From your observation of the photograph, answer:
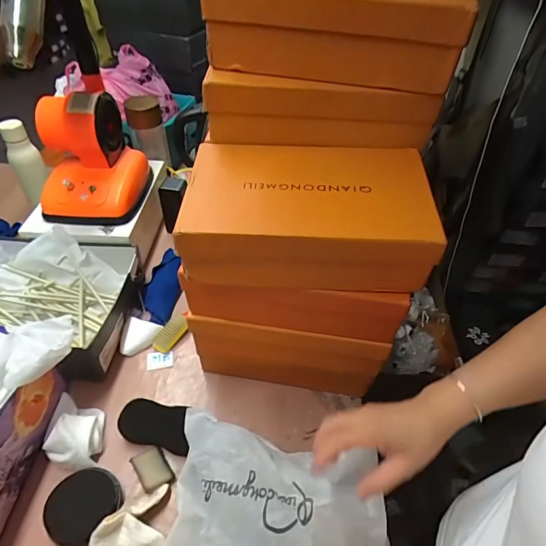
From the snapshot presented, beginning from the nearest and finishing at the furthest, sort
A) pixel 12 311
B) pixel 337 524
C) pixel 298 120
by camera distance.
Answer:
pixel 337 524
pixel 298 120
pixel 12 311

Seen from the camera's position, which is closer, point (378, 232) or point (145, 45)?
point (378, 232)

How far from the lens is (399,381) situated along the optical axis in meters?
1.001

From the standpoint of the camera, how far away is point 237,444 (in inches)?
20.14

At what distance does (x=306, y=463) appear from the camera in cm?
52.0

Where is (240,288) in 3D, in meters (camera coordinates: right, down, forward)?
(-0.040, 0.019, 0.484)

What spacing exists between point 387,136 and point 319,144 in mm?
87

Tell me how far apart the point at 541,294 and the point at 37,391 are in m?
1.545

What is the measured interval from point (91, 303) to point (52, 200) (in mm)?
219

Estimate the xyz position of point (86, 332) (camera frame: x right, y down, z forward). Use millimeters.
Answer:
(-344, 110, 723)

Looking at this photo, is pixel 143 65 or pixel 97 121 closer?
pixel 97 121

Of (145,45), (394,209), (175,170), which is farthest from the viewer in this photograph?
(145,45)

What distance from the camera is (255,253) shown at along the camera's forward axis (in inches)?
17.11

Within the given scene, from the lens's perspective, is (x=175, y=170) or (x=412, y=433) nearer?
(x=412, y=433)

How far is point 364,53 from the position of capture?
47.0 cm

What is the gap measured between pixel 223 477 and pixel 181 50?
113.2cm

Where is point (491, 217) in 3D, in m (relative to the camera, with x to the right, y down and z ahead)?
(0.599, -0.154, 1.078)

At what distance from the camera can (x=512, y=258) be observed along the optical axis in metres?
1.171

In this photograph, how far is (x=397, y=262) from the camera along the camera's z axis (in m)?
0.434

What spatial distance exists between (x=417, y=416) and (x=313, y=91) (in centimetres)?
38.4

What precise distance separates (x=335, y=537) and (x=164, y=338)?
0.433 meters

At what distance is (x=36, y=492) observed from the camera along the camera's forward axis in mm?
555

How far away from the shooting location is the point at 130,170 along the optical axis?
83.6 cm
